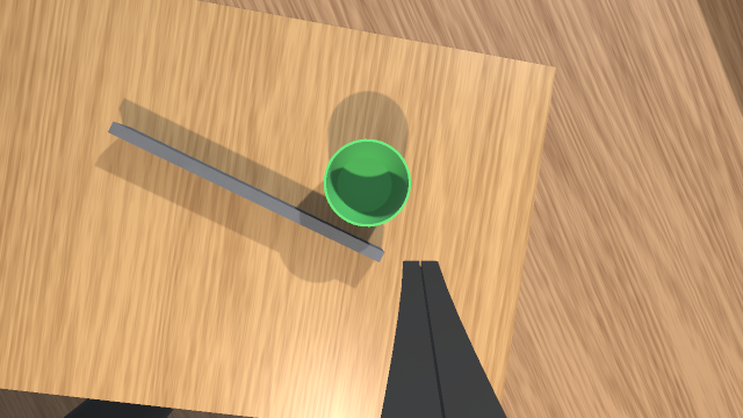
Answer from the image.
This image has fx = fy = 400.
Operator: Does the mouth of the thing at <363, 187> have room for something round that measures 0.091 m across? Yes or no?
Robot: no
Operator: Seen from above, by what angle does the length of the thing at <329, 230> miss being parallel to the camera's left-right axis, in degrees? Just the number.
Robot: 26
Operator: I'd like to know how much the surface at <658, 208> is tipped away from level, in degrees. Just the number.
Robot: 0
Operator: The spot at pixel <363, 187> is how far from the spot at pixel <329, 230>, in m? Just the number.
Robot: 0.046
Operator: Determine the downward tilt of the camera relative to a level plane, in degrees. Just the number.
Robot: 86
